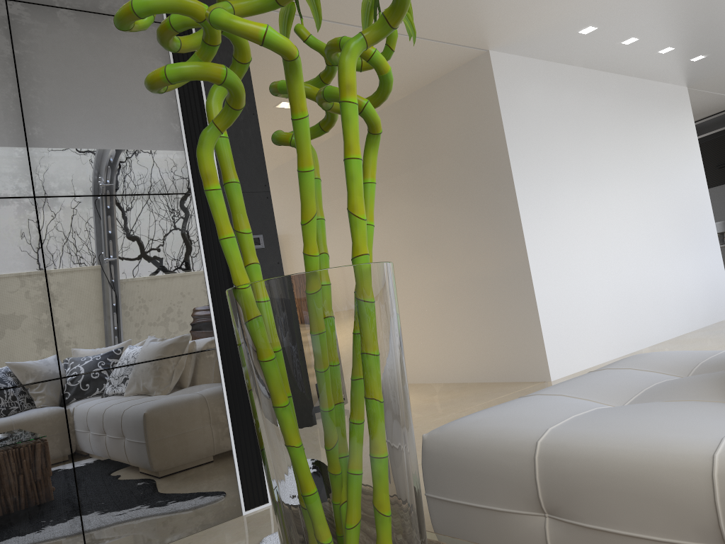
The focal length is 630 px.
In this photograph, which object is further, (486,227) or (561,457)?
(486,227)

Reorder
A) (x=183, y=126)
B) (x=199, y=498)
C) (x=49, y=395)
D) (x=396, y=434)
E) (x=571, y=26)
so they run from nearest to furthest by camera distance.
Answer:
(x=396, y=434) → (x=49, y=395) → (x=199, y=498) → (x=183, y=126) → (x=571, y=26)

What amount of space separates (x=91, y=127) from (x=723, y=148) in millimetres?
9718

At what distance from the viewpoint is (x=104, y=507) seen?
2661mm

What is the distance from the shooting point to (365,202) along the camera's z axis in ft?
2.68

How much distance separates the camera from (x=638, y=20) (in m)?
5.37

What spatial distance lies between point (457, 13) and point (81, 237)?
127 inches

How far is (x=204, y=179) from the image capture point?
69cm

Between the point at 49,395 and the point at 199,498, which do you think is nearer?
the point at 49,395

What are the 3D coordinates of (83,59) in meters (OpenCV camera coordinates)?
(-1.28, -0.98, 2.89)

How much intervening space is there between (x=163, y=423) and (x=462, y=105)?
407 centimetres

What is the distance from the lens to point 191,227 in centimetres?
309

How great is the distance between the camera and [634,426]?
5.21ft

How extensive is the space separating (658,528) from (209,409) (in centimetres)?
212

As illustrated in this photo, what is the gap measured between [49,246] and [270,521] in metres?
1.56

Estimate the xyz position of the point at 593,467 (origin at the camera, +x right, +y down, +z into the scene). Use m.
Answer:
(0.57, 0.48, 1.54)

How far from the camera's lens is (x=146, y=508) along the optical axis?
2.76 m

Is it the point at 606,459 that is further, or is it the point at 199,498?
the point at 199,498

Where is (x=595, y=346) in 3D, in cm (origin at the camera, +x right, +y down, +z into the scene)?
(214, 68, 577)

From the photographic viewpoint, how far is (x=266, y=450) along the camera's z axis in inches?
27.3

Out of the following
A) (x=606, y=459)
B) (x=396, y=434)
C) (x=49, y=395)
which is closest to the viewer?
(x=396, y=434)

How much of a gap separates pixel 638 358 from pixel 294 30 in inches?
85.0

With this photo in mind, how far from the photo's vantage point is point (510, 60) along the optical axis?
222 inches
